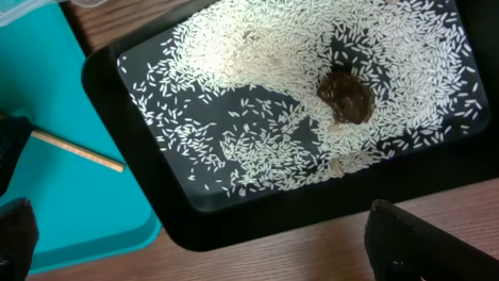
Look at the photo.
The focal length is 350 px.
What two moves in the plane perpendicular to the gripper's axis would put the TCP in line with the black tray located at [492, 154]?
0.208 m right and 0.071 m down.
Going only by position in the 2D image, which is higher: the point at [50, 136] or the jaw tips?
The point at [50, 136].
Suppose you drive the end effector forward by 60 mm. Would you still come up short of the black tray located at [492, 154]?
Yep.
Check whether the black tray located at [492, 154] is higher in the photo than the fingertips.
Yep.
